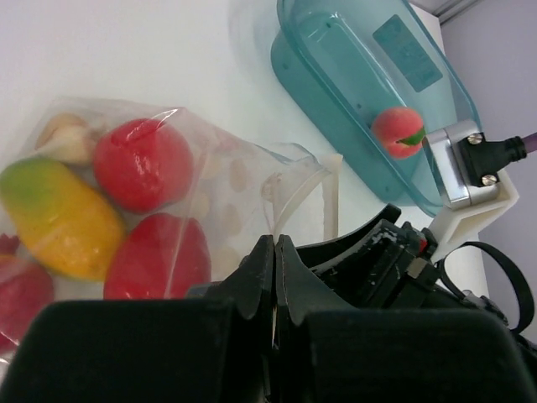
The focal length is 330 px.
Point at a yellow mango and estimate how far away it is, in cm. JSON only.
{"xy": [71, 230], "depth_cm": 23.5}
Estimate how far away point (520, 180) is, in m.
0.594
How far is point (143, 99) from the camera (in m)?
0.334
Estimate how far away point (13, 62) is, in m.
0.281
